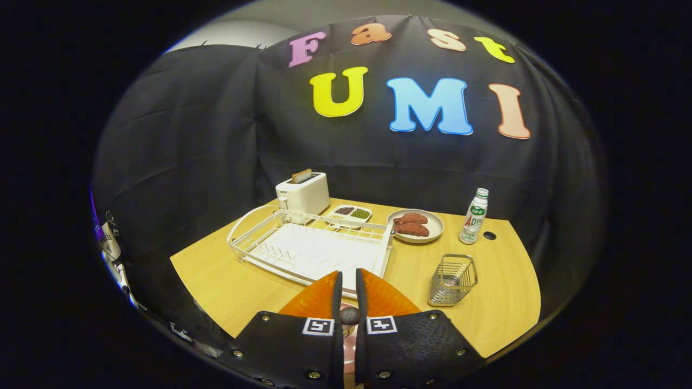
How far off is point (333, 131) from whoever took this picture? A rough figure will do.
Roughly 799 mm.
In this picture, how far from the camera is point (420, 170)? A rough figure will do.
Roughly 704 mm.
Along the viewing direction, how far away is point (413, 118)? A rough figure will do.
Roughly 631 mm.
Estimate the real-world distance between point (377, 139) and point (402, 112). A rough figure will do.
Roughly 181 mm.
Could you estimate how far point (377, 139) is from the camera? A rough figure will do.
Roughly 734 mm.
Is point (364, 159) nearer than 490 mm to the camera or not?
No.
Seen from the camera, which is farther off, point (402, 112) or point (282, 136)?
Point (282, 136).
